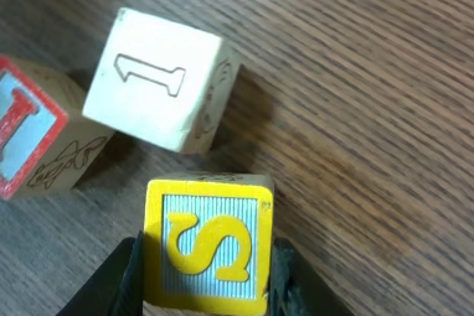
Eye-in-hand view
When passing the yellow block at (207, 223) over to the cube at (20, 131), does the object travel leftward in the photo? yes
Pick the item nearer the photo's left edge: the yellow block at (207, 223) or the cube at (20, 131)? the cube
